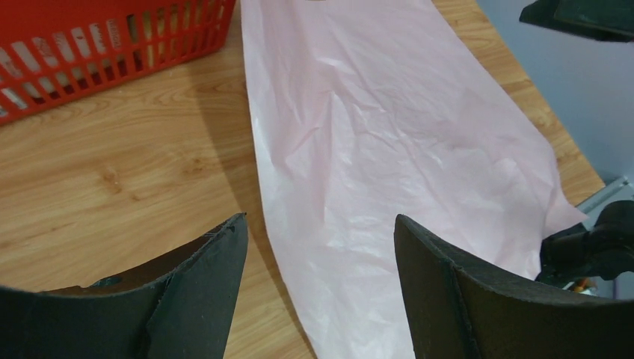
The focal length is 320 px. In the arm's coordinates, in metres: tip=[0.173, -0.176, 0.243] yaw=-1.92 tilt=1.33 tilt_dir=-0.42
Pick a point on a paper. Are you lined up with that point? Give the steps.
Paper: at (395, 134)
Spot straight below the gripper: (259, 283)
Gap right in the picture: about 0.185 m
Gap up in the picture: about 0.228 m
Picture right, in the arm's axes = (cos(yaw), sin(yaw)) = (cos(-1.92), sin(-1.92)) = (-0.342, -0.940)
Picture up, in the arm's axes = (-sin(yaw), cos(yaw)) = (0.940, -0.342)
Move = gap right * picture right + gap up * picture up = 0.185 * (-0.342, -0.940) + 0.228 * (0.940, -0.342) = (0.151, -0.252) m
Target = tip + move = (0.173, -0.176) + (0.151, -0.252) = (0.324, -0.428) m
Length of the move = sqrt(0.151^2 + (-0.252)^2) = 0.294 m
Lined up (within 0.02 m)? 0.294 >= 0.02, so no
